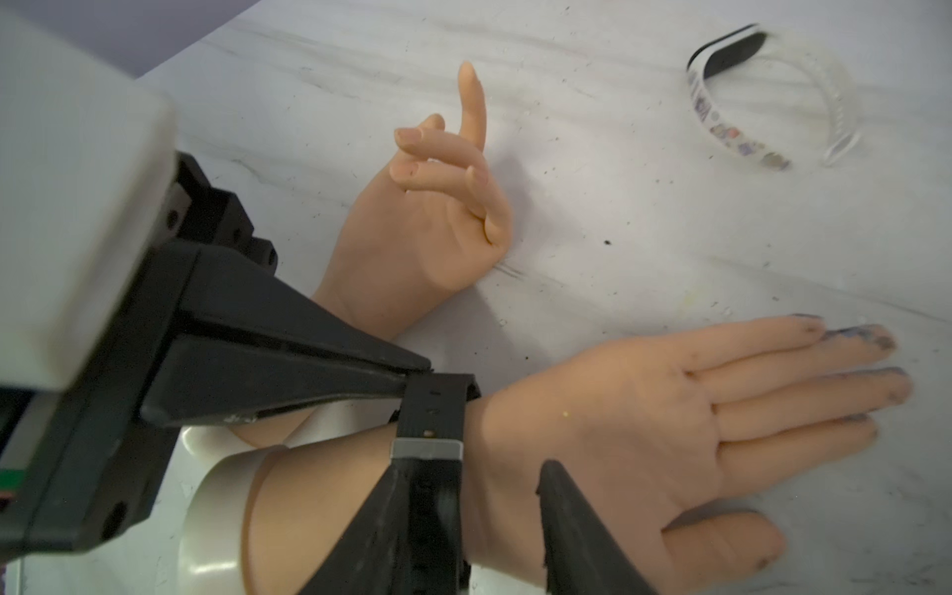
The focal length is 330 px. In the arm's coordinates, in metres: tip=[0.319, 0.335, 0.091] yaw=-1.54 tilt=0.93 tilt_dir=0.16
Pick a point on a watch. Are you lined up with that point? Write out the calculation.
Watch: pixel (432, 411)
Where the gripper would land, going straight down: (480, 480)
Gap right in the image ≈ -0.013 m
Gap up in the image ≈ 0.018 m
Image right, in the arm's axes = (cos(yaw), sin(yaw)) = (cos(-1.54), sin(-1.54)) = (0.031, -1.000)
Image up, in the arm's axes = (-sin(yaw), cos(yaw)) = (1.000, 0.031)
Move = gap right × image right + gap up × image up = -0.013 × (0.031, -1.000) + 0.018 × (1.000, 0.031) = (0.018, 0.014) m
New position = tip + move = (0.319, 0.335) + (0.018, 0.014) = (0.337, 0.349) m
Length of the move = √(0.018² + 0.014²) = 0.023 m
Lined up (within 0.02 m)? 0.023 ≥ 0.02, so no
